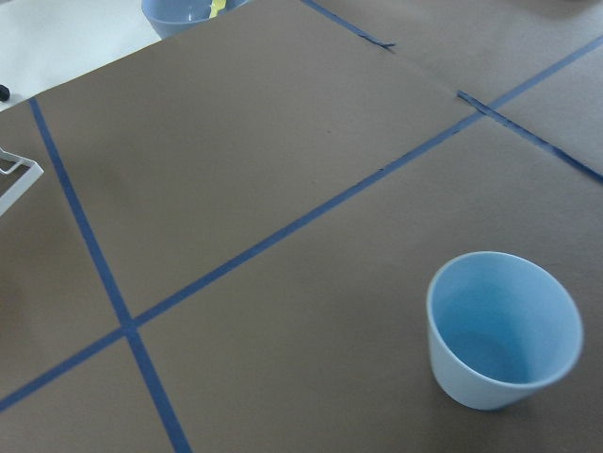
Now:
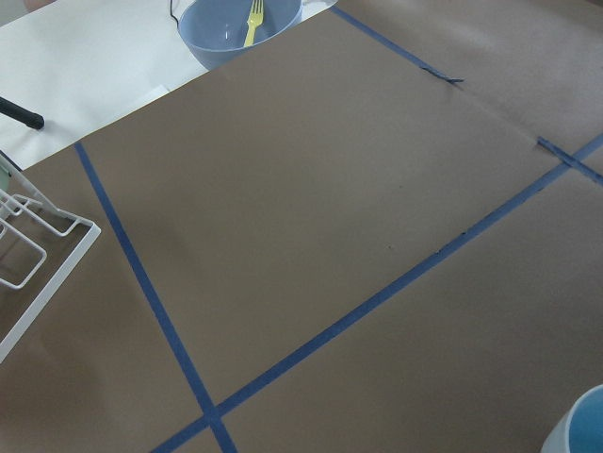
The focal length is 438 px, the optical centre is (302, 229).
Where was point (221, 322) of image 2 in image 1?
[148, 246]
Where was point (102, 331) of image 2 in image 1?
[33, 257]
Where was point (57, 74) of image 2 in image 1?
[26, 53]
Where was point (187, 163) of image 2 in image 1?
[132, 115]
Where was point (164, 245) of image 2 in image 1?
[102, 183]
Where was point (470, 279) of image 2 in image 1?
[383, 207]
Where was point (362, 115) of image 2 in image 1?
[301, 74]
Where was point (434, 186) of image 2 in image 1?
[360, 131]
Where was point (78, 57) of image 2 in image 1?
[48, 38]
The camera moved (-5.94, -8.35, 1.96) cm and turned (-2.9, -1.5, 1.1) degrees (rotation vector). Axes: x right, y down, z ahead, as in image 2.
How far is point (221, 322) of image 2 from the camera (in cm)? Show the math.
Same point in image 1: (148, 246)
Lens distortion: small
Corrected for the turn = (148, 246) rotated by (2.9, 1.5, -1.1) degrees = (161, 227)
Parallax in y = 227 - 322 = -95 px
Pixels from centre = 227 - 229 = -2 px
Depth = (focal length × move down - pixels from centre × move ahead) / parallax = (438 × (-8.35) - (-2) × 1.96) / (-95) = (-3657.3 - (-3.92)) / (-95) = -3653.38 / (-95) = 38.5 cm
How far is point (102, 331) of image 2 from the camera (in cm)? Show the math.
Same point in image 1: (33, 257)
Lens distortion: small
Corrected for the turn = (33, 257) rotated by (2.9, 1.5, -1.1) degrees = (49, 239)
Parallax in y = 239 - 331 = -92 px
Pixels from centre = 239 - 229 = 10 px
Depth = (focal length × move down - pixels from centre × move ahead) / parallax = (438 × (-8.35) - 10 × 1.96) / (-92) = (-3657.3 - 19.6) / (-92) = -3676.9 / (-92) = 40.0 cm
